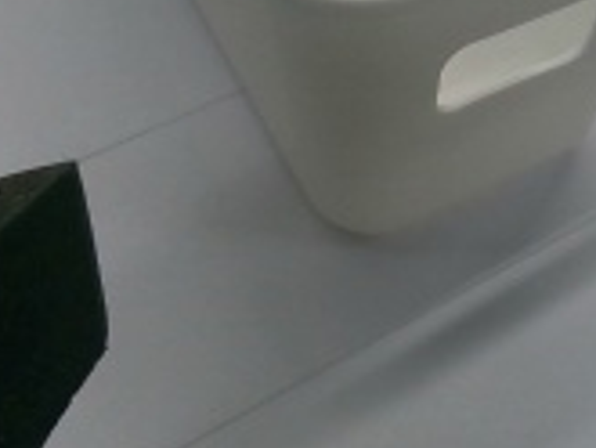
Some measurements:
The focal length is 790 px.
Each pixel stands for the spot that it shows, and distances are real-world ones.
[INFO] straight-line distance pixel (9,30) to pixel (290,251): 4.9 in
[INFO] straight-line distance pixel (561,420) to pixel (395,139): 3.2 in
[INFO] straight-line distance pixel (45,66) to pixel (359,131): 5.2 in
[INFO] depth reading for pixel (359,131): 6.7 in
